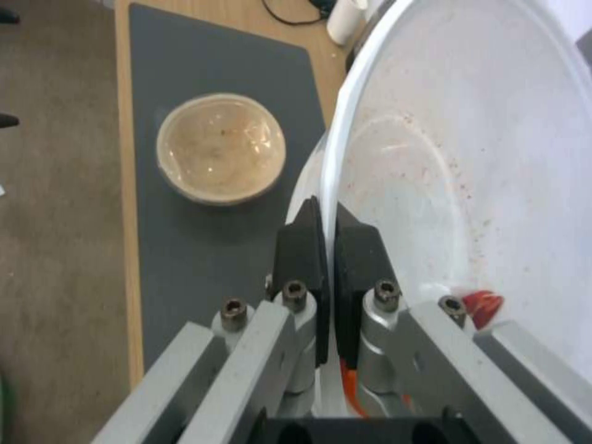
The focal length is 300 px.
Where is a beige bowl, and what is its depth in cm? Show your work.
Position in the image: (221, 143)
Opposite edges: (156, 149), (285, 149)
Span in the image = 285 - 156 = 129 px
Real span ≈ 20.8 cm
Depth = focal length × real span / span in the image = 300 × 20.8 / 129 = 48.4 cm
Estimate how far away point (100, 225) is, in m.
1.156
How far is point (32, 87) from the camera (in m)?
1.189
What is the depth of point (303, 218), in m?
0.116
